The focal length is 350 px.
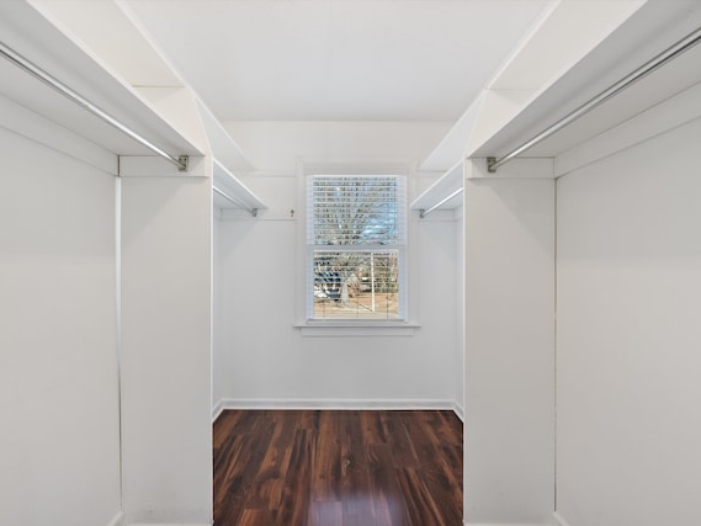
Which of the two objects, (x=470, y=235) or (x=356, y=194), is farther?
(x=356, y=194)

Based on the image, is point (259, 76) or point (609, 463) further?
point (259, 76)

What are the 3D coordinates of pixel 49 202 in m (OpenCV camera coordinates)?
(-1.11, -0.22, 1.28)

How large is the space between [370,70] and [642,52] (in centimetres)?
171

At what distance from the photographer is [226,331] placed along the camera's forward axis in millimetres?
3129

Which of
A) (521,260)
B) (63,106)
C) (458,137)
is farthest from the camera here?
(458,137)

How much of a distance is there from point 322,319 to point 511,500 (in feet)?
6.30

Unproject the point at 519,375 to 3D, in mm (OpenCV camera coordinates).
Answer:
(821, 547, 1737)

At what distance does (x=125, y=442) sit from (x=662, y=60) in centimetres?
240

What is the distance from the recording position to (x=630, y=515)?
130 cm

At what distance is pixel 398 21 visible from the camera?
5.99 feet

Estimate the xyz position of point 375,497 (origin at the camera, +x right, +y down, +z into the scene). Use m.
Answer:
(0.14, 1.34, 2.03)

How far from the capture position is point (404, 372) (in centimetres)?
319

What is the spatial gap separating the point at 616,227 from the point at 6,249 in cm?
214

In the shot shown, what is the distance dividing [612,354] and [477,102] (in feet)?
4.29

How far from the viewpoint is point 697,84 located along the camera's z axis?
3.33ft

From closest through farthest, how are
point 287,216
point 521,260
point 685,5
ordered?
point 685,5 < point 521,260 < point 287,216

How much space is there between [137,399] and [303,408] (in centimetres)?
171

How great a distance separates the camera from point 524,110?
119 cm

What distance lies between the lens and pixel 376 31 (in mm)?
1905

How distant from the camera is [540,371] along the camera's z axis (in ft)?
5.69

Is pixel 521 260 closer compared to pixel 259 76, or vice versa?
pixel 521 260

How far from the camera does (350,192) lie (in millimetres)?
3231
